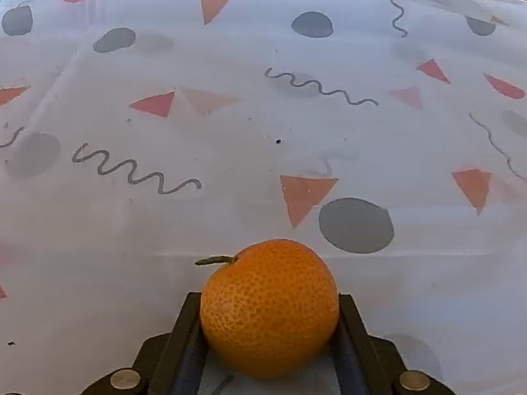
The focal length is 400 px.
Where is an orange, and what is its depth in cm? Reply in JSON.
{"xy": [268, 312], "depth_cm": 9.3}
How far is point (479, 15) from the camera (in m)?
0.337
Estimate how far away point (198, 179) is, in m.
0.162
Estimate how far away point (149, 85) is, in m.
0.209
